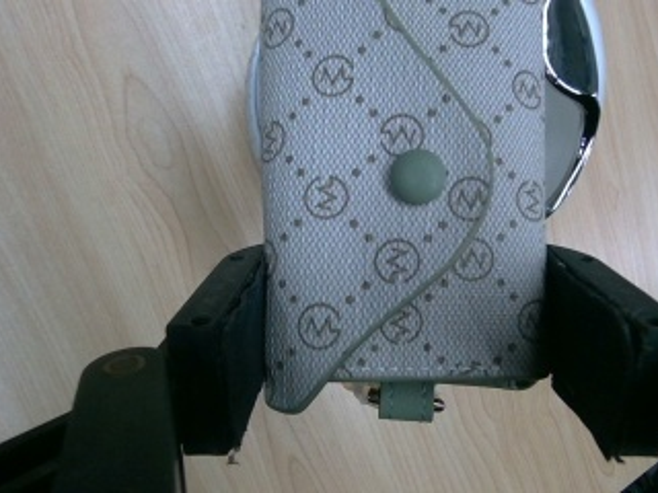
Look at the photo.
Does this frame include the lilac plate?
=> Nope
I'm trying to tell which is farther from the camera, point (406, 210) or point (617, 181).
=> Point (617, 181)
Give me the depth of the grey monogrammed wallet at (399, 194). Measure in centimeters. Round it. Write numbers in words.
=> Eight centimetres
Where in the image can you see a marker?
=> Marker not found
